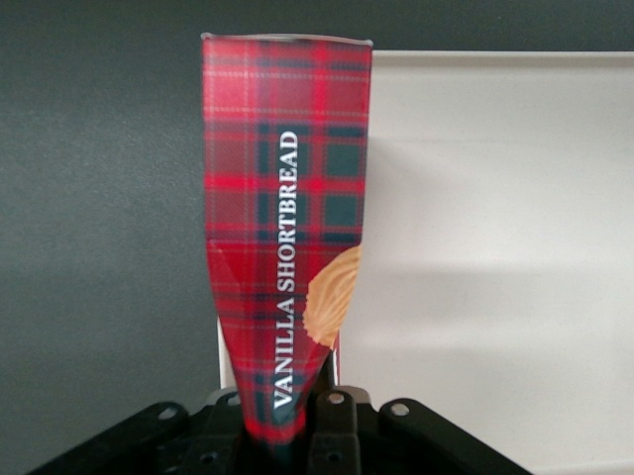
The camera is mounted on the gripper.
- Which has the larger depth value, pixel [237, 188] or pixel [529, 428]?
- Pixel [529, 428].
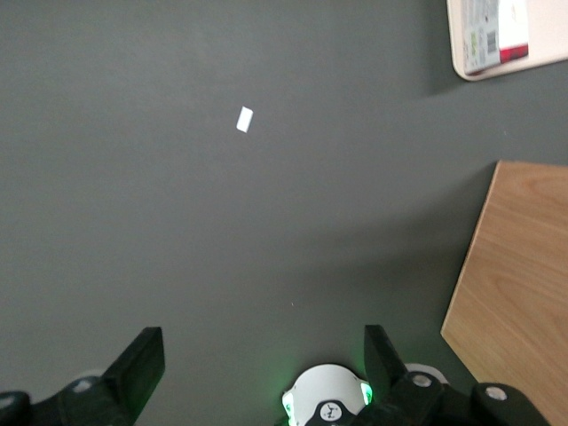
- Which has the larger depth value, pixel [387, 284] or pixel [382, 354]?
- Pixel [387, 284].
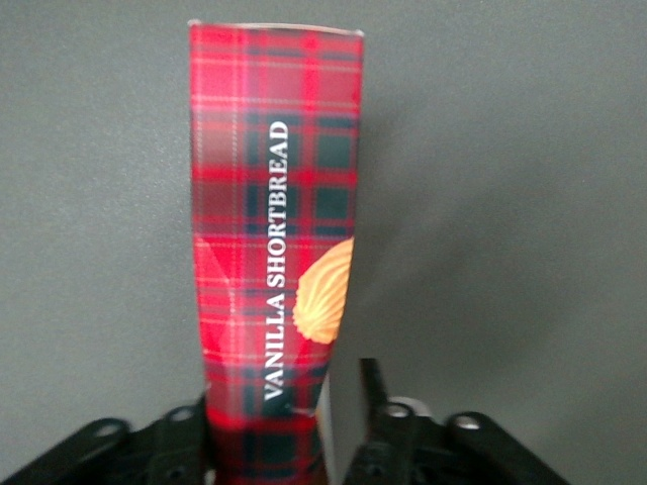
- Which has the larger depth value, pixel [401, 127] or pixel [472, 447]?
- Pixel [401, 127].
